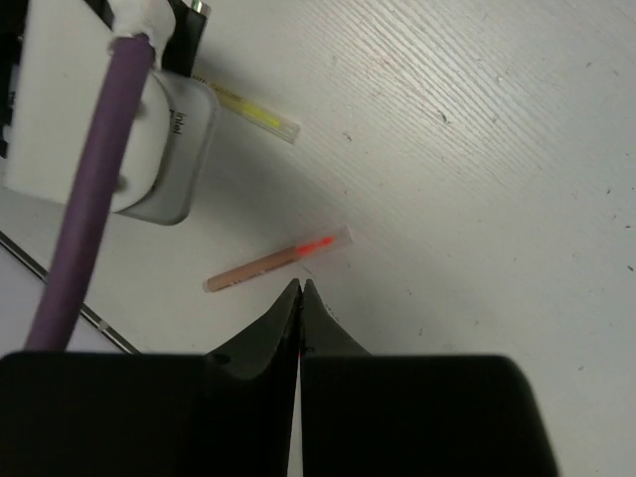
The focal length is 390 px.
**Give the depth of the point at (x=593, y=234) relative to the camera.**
9.6 inches, roughly.

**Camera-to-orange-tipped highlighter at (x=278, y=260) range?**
Its depth is about 11.1 inches.

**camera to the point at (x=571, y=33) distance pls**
Roughly 8.8 inches from the viewpoint.

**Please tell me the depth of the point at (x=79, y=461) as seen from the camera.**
Roughly 1.1 inches.

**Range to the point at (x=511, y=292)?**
Its depth is about 10.3 inches.

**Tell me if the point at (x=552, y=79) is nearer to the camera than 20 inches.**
Yes

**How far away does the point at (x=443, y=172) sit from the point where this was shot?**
Roughly 10.0 inches.

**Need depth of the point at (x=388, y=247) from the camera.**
Roughly 10.7 inches.

